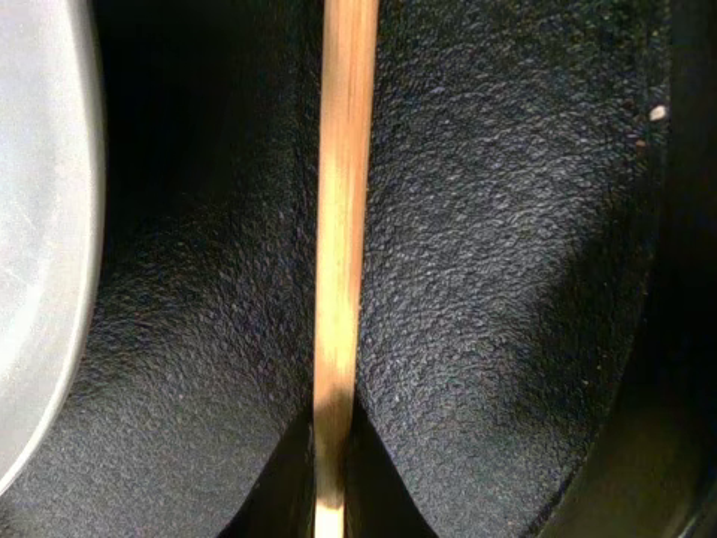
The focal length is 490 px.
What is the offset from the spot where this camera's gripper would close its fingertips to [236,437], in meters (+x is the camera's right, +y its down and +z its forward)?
(-0.017, 0.000, 0.003)

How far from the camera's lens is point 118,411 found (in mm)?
94

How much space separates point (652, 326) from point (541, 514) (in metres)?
0.049

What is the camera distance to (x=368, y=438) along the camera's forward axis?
83 mm

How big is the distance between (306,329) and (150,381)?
33 millimetres

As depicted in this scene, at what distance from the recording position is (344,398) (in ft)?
0.287

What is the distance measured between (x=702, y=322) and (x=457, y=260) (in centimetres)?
4.3

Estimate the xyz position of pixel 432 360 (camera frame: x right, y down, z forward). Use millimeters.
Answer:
(14, 17, 92)

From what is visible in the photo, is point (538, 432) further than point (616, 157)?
Yes

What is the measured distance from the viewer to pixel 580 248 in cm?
8.5

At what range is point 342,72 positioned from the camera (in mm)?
70

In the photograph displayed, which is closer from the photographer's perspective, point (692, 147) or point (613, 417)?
point (692, 147)

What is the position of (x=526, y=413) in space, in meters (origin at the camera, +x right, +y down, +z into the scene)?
(0.033, 0.028, 0.098)

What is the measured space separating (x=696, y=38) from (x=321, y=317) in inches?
2.67

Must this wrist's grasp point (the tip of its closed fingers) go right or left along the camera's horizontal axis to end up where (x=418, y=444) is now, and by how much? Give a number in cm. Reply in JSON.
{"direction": "right", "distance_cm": 2.0}

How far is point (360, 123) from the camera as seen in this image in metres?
0.073

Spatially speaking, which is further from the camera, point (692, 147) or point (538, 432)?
point (538, 432)

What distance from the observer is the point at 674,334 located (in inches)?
3.49

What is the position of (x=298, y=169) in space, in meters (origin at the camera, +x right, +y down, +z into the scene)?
(-0.010, -0.016, 0.077)

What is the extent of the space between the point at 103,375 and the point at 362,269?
2.15 inches

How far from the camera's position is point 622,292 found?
0.088 m

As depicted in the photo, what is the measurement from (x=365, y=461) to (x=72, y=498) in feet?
0.238

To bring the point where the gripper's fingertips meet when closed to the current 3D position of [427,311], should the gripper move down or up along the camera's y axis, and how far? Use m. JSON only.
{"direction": "up", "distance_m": 0.027}

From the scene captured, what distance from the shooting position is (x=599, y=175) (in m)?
0.080

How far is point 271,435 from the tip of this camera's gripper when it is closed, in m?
0.011
